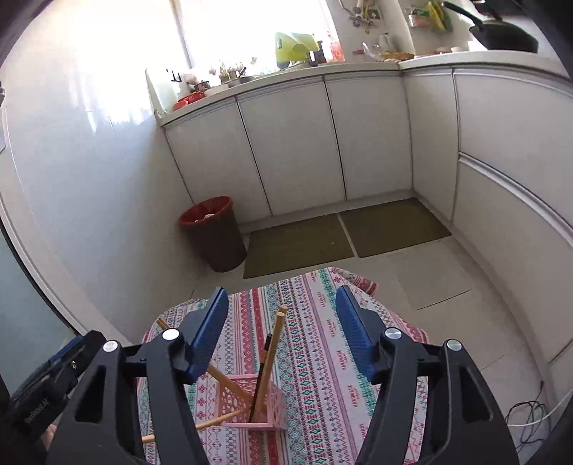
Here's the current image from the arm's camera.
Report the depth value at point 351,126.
Looks like 90.3 cm.
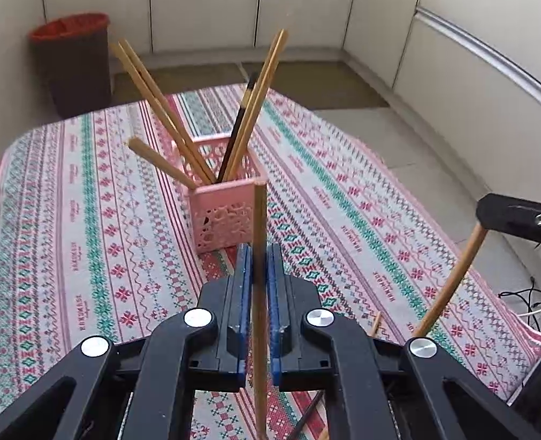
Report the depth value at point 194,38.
Looks like 107.4 cm.
